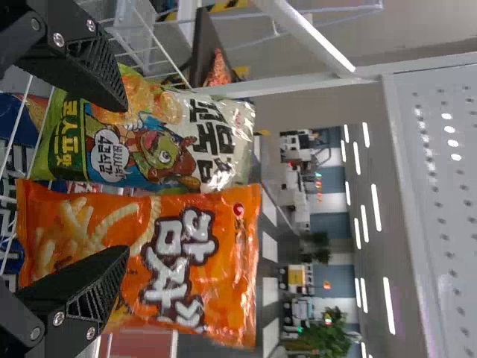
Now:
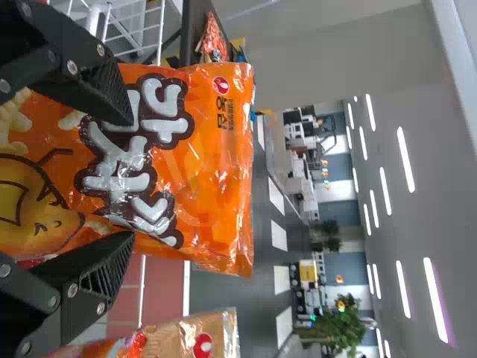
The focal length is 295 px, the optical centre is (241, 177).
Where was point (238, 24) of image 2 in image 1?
[241, 52]
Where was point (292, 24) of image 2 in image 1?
[293, 57]
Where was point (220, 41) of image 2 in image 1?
[225, 77]
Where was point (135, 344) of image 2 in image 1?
out of view
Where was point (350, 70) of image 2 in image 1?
[346, 101]
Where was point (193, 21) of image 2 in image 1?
[201, 58]
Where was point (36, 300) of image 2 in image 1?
on the gripper
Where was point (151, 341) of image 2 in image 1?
out of view
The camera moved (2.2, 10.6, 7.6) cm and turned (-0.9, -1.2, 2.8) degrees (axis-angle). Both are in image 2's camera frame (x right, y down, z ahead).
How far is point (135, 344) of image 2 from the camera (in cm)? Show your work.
Same point in image 1: out of view, so can't triangulate
Estimated depth ≈ 17.0 cm
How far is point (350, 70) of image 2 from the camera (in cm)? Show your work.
Same point in image 1: (346, 101)
Lens distortion: small
Corrected for the turn = (346, 101) rotated by (0.9, 1.2, -2.8) degrees = (349, 90)
Shift in y = 90 − 70 = 20 px
Pixels from centre = 90 − 177 = -87 px
Depth = (focal length × move down − pixels from centre × move ahead) ÷ shift = (295 × 10.6 − (-87) × 7.6) ÷ 20 = (3127 − (-661.2)) ÷ 20 = 3788.2 ÷ 20 = 189.4 cm
